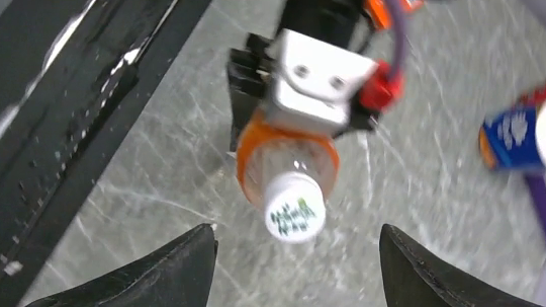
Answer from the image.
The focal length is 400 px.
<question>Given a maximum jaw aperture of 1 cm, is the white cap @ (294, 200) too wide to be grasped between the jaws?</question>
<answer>Yes</answer>
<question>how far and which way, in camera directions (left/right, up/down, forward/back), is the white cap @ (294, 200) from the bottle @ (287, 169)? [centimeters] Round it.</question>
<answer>0 cm to the right, then 1 cm down, then 2 cm back</answer>
